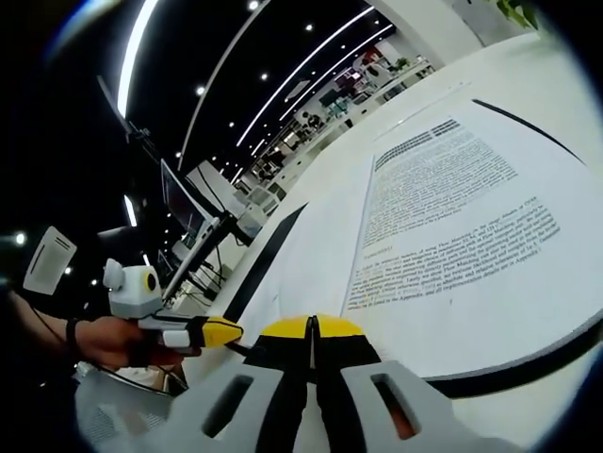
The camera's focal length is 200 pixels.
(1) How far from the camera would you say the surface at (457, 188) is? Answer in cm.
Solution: roughly 10.7 cm
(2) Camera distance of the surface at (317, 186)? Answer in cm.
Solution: roughly 47.5 cm
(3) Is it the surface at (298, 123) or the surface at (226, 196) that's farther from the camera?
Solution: the surface at (298, 123)
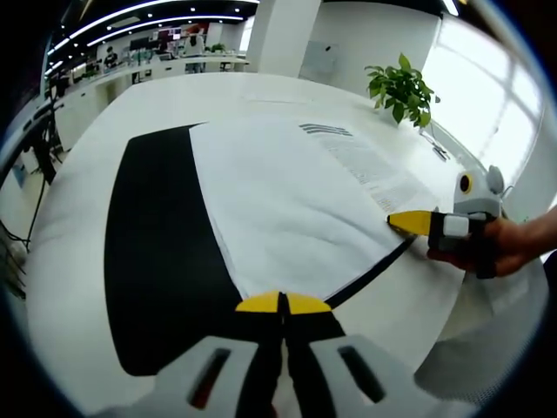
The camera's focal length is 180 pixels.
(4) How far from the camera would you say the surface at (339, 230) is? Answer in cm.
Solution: roughly 16.8 cm
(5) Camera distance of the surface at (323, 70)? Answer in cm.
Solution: roughly 250.7 cm
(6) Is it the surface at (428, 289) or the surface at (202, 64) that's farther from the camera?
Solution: the surface at (202, 64)
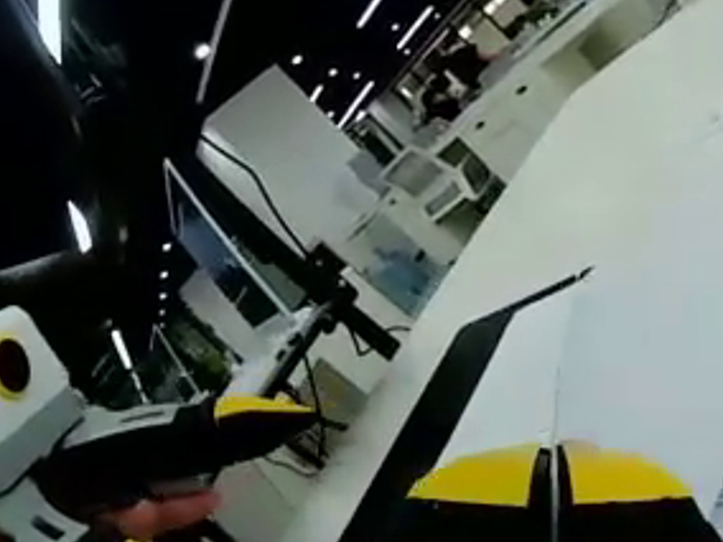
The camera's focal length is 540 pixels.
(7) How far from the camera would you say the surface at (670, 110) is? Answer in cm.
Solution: roughly 49.5 cm
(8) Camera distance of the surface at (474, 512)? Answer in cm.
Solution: roughly 8.3 cm
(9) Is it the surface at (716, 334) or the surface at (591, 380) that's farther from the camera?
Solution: the surface at (591, 380)
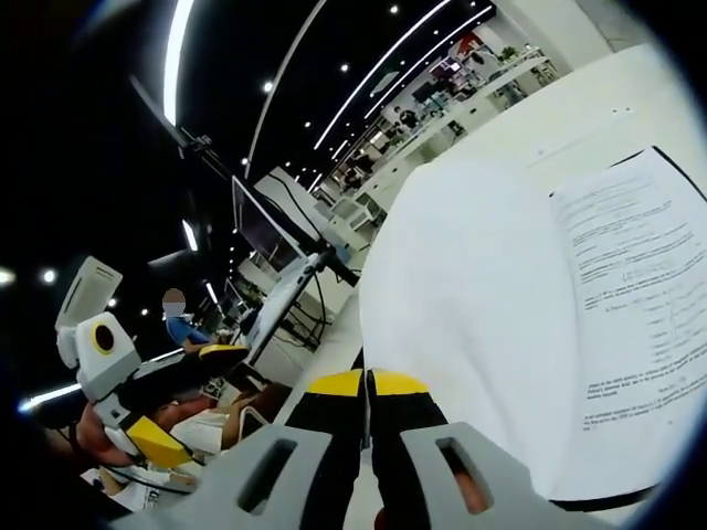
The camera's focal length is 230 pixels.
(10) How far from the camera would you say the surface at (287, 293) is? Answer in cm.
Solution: roughly 46.4 cm
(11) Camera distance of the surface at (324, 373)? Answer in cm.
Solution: roughly 38.3 cm
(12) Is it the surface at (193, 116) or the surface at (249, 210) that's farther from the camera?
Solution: the surface at (193, 116)
